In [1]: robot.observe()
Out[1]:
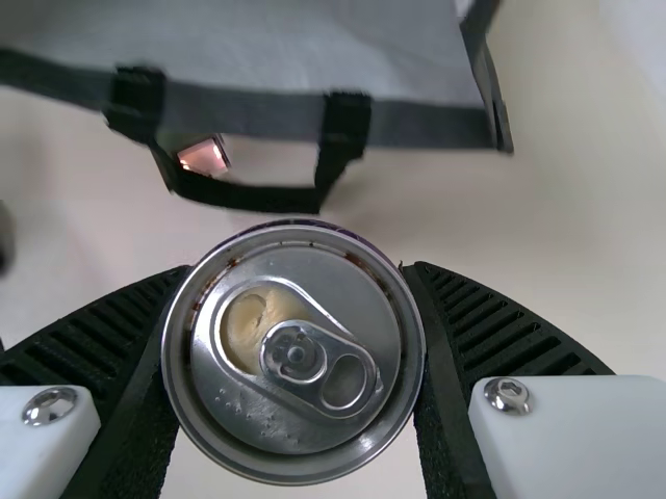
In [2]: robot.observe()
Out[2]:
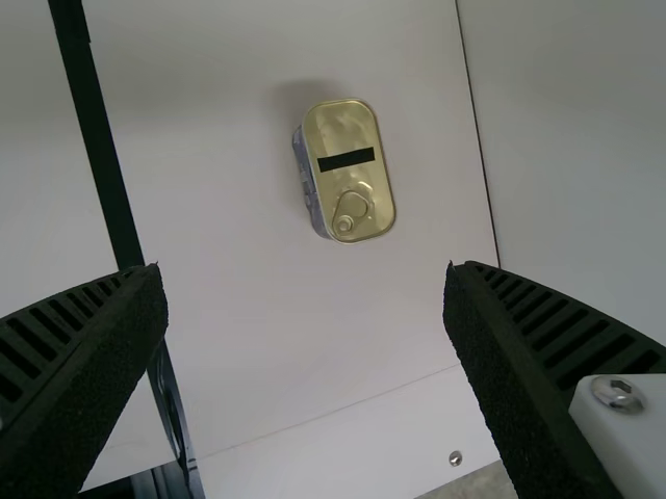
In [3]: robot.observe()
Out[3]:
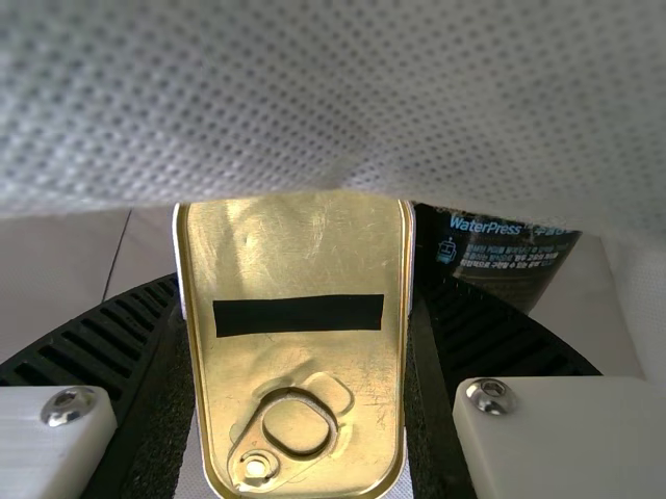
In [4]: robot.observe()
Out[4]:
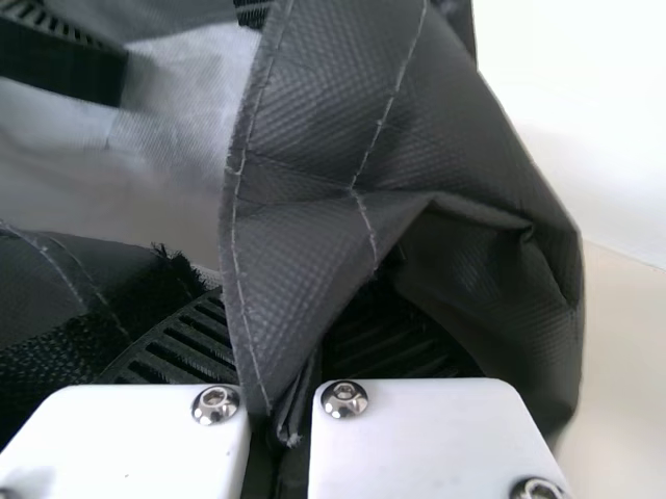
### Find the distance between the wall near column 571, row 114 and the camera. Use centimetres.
The depth is 30.8cm.

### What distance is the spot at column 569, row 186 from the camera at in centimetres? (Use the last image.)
Maybe 35.7cm.

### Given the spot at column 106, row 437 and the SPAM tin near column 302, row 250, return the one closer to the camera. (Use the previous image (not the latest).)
Should be the spot at column 106, row 437.

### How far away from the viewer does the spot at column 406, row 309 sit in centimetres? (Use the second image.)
Approximately 36.1cm.

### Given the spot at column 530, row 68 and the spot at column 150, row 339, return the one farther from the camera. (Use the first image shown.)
Probably the spot at column 530, row 68.

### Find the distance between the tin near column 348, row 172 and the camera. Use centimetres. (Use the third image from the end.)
It's about 29.4cm away.

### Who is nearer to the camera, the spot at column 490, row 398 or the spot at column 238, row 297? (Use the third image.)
the spot at column 490, row 398

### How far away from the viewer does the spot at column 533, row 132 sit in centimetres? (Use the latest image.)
The spot at column 533, row 132 sits about 34.4cm away.

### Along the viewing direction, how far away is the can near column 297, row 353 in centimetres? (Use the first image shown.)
8.5cm from the camera.

